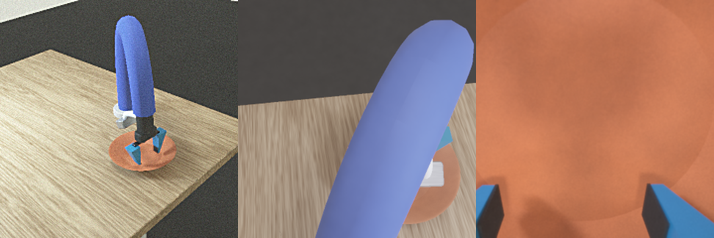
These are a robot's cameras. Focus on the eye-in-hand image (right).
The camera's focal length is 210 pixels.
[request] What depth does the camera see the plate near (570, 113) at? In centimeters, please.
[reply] Somewhere near 8.4 centimeters.
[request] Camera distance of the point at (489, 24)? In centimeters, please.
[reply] I'd say 6.7 centimeters.
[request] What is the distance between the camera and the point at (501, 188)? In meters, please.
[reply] I'd estimate 0.095 meters.
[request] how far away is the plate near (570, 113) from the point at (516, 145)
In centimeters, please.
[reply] Estimated: 2.7 centimeters.
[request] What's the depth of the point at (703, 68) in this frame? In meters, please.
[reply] 0.085 meters, roughly.
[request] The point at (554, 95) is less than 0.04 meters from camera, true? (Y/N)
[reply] N
